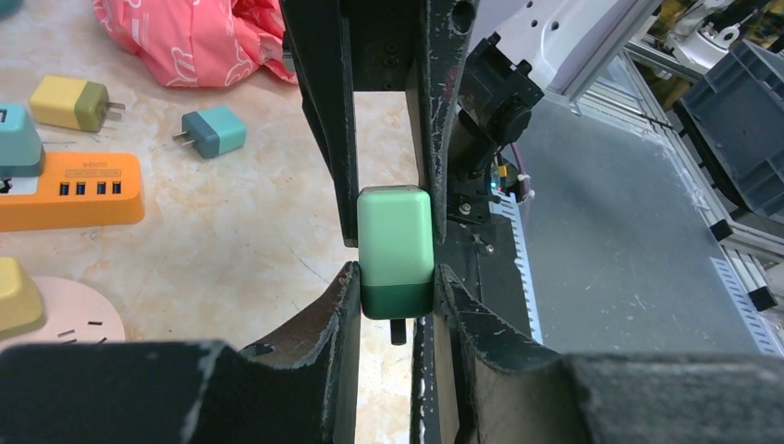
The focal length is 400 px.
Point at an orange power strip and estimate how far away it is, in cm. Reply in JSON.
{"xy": [85, 191], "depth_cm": 28.7}
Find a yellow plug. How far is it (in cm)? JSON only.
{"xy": [69, 101], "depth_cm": 33.2}
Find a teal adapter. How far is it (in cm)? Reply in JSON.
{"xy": [214, 129], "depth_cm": 37.1}
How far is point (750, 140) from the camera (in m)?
0.754
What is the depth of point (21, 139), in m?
0.254
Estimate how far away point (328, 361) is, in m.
0.069
